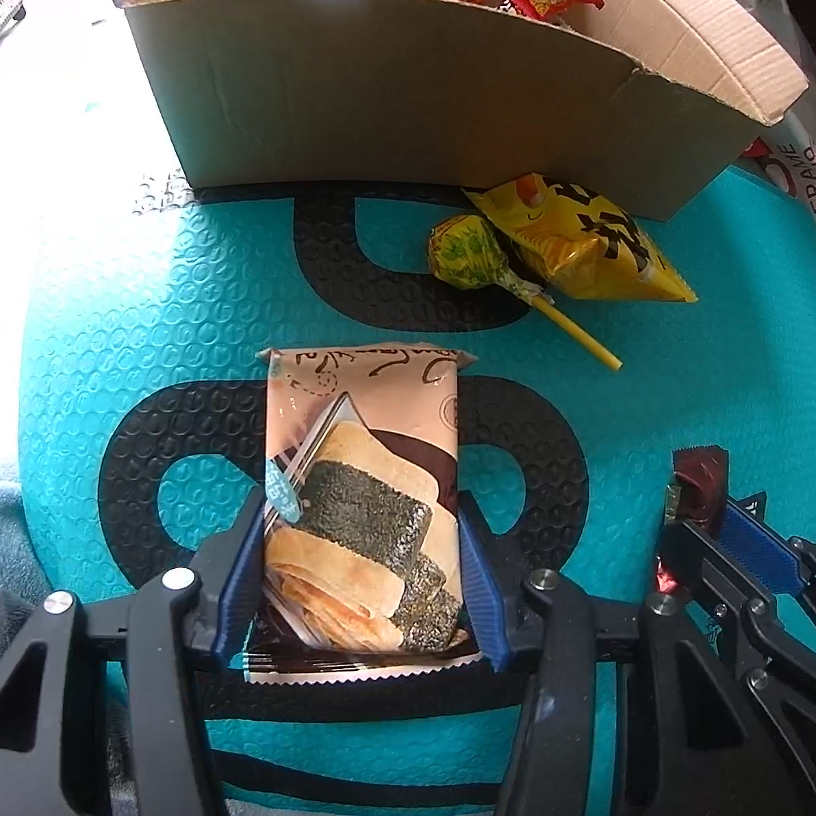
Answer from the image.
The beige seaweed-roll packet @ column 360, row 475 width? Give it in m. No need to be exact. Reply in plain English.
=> The true width of the beige seaweed-roll packet @ column 360, row 475 is 0.05 meters.
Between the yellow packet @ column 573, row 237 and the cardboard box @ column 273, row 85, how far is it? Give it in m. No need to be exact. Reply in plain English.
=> The distance of the cardboard box @ column 273, row 85 from the yellow packet @ column 573, row 237 is about 0.10 meters.
